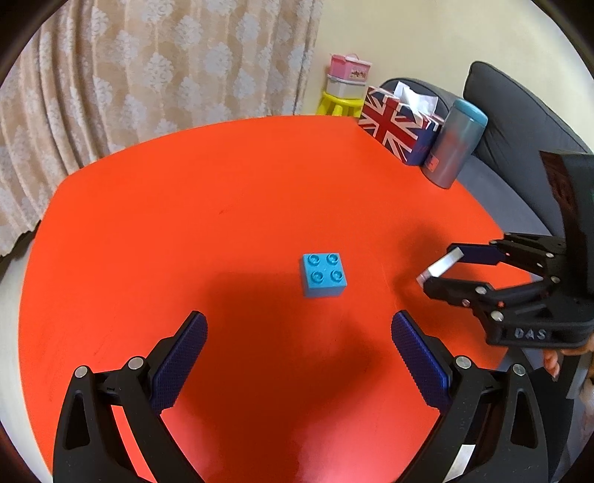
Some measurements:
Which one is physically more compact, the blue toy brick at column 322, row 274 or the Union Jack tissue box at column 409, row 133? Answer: blue toy brick
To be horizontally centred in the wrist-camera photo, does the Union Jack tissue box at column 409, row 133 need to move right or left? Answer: left
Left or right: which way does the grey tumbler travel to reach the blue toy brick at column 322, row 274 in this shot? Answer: left
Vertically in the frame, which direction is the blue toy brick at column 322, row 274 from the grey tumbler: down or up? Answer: down
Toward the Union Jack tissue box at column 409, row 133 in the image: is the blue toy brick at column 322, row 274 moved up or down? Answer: up
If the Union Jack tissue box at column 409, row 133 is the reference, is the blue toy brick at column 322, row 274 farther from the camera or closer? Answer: closer
